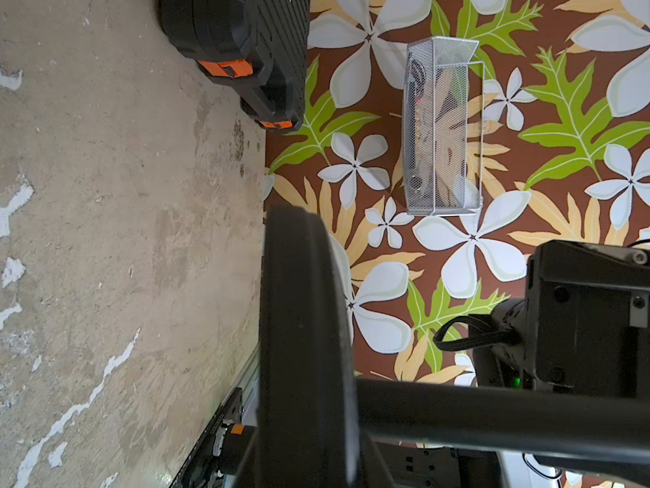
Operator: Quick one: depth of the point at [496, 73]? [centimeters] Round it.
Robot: Approximately 72 centimeters
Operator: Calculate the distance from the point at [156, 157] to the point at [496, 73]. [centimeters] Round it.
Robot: Approximately 64 centimeters
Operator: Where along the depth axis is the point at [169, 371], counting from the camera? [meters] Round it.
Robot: Approximately 0.41 meters
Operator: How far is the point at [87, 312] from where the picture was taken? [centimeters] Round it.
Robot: Approximately 27 centimeters
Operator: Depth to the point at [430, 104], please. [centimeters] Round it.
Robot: Approximately 66 centimeters
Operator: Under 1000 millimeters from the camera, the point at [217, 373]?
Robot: Yes
